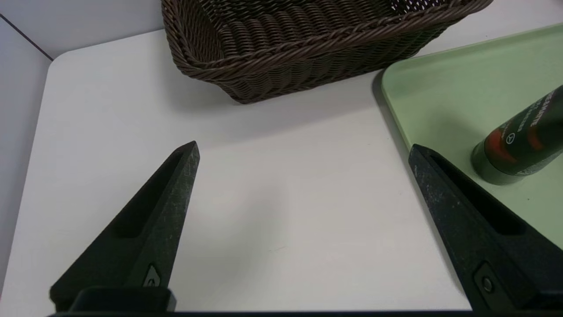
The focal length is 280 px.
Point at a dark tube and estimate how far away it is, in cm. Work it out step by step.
Location: (520, 146)
Opposite edges: (512, 118), (544, 166)
Size in pixels = sqrt((544 - 512)**2 + (166 - 118)**2) = 58 px
Physical size ~ 4.4 cm
Distance from the camera = focal length * physical size / size in pixels = 280 * 4.4 / 58 = 21.2 cm
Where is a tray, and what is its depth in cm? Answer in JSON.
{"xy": [456, 90], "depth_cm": 31.8}
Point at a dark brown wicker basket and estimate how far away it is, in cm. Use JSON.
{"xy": [278, 35], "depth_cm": 36.5}
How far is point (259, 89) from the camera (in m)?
0.308
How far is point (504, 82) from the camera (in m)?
0.317
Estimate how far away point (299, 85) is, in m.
0.329
